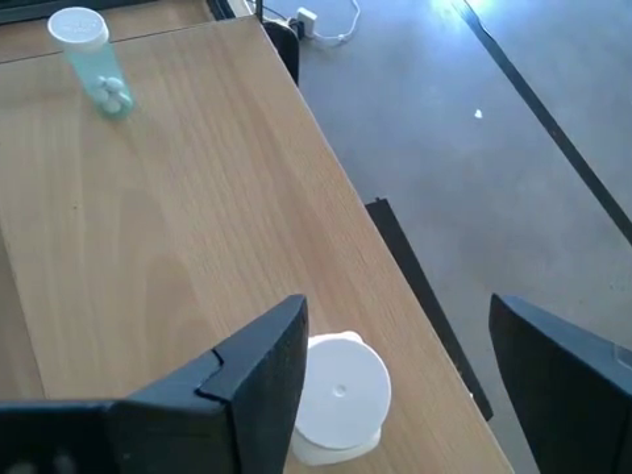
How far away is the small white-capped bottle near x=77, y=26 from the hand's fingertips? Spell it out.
Two hundred thirty-two millimetres.
